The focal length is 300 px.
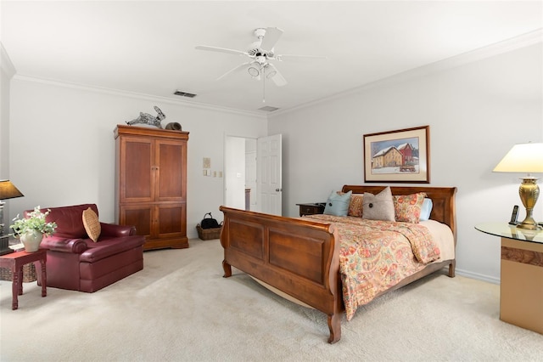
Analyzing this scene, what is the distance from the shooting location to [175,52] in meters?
3.46

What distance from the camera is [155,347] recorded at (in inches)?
82.6

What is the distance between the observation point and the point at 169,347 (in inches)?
82.3

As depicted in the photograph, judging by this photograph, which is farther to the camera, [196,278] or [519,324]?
[196,278]

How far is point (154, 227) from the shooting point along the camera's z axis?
15.8ft

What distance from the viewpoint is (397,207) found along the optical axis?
3.74 m

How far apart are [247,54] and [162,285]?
2606 mm

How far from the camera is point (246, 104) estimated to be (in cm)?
588

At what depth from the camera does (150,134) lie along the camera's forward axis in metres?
4.75

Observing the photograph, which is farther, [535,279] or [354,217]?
[354,217]

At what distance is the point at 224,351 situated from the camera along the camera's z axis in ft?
6.73

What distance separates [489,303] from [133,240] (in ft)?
12.6

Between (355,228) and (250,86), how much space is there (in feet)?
9.28

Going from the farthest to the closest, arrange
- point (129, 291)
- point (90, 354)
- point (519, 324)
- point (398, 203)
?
point (398, 203)
point (129, 291)
point (519, 324)
point (90, 354)

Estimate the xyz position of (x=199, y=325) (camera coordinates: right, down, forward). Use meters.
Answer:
(-0.58, 1.16, 2.41)

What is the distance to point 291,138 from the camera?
243 inches

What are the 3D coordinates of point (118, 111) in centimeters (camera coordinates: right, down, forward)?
(-258, -116, 504)

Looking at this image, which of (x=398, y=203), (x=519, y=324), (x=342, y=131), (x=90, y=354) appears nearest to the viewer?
(x=90, y=354)

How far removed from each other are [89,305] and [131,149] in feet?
8.27

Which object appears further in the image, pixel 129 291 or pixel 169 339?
pixel 129 291

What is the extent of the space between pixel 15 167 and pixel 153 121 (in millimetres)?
2006

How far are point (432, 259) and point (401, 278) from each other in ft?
1.94

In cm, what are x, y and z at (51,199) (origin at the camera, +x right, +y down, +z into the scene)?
(-331, 27, 451)
